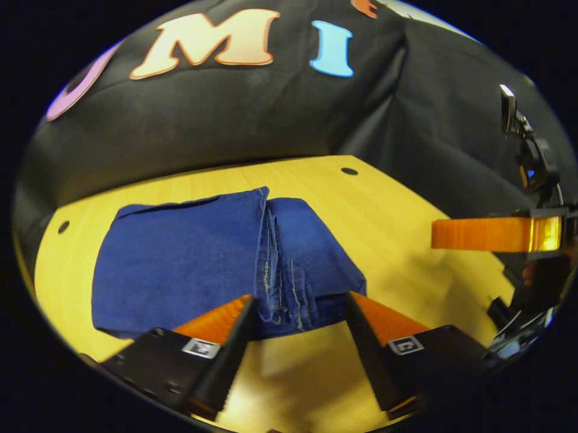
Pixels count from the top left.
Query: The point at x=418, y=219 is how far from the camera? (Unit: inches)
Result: 12.4
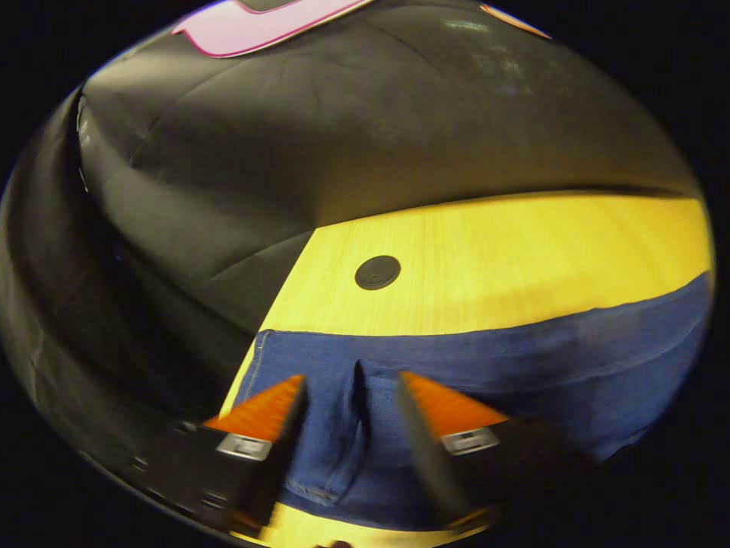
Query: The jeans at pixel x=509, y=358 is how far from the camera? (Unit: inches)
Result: 5.1
